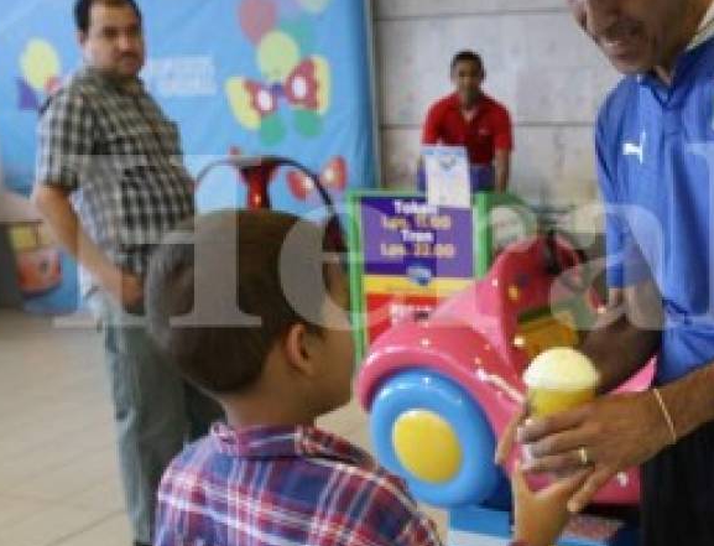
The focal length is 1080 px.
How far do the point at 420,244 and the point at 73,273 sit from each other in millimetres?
3717

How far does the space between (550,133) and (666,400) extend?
5330 millimetres

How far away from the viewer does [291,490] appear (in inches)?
41.5

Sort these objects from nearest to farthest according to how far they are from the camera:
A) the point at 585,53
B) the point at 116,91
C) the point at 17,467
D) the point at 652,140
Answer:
the point at 652,140 → the point at 116,91 → the point at 17,467 → the point at 585,53

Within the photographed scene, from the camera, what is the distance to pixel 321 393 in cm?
112

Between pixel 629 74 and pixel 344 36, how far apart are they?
5.47 meters

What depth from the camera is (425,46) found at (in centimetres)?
678

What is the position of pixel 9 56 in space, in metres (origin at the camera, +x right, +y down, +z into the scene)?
(-2.50, -1.56, 8.24)

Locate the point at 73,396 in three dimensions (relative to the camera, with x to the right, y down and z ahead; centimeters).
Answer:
(-154, 68, 603)

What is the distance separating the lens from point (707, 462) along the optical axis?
1441mm

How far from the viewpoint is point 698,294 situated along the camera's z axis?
1.44 metres

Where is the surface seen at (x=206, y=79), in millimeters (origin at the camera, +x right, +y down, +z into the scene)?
(-992, -1275, 7422)

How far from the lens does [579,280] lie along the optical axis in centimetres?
317

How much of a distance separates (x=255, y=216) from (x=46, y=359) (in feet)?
20.2

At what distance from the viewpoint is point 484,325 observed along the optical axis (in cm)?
284

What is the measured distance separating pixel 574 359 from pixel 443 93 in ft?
18.3

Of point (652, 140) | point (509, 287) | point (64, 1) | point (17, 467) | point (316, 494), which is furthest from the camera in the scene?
point (64, 1)

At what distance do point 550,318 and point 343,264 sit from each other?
1868 millimetres

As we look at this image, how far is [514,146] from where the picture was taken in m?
6.56

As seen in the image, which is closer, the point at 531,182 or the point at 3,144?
the point at 531,182

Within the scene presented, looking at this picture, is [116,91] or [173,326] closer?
[173,326]

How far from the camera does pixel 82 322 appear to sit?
806 cm

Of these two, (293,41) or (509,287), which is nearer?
(509,287)
